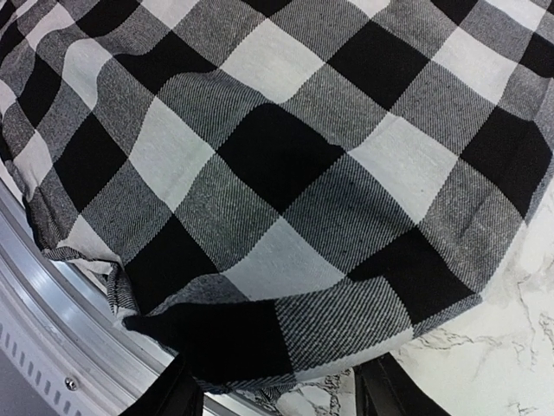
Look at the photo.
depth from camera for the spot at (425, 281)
The spot at (425, 281) is at a depth of 9.3 cm.
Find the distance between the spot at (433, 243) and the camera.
The distance from the camera to the spot at (433, 243) is 10.5 cm.
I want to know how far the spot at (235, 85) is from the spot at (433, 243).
A string stretched from the spot at (235, 85) to the spot at (433, 243) would measure 10.8 cm.
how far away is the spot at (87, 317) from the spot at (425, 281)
A string stretched from the spot at (425, 281) to the spot at (87, 317) would measure 17.7 cm.
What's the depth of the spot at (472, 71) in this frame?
From where the picture was taken, the spot at (472, 71) is about 11.8 cm away.
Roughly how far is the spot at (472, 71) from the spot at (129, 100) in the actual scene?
The 3D distance between the spot at (472, 71) and the spot at (129, 100) comes to 17.6 cm.
